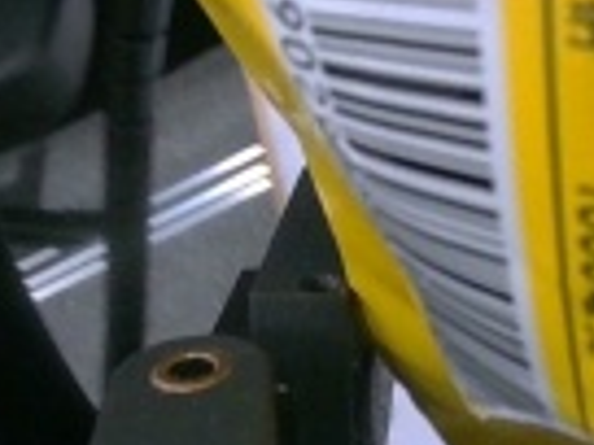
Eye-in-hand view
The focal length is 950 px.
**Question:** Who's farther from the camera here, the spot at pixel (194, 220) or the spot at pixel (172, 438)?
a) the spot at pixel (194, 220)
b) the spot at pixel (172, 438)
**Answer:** a)

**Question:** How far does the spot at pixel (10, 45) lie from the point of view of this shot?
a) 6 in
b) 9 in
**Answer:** b)

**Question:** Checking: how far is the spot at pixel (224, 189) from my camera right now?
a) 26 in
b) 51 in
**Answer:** b)

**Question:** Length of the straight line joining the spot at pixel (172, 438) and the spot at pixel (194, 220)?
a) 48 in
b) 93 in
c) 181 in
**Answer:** a)

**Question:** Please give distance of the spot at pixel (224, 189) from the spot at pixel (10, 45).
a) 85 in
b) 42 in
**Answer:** b)

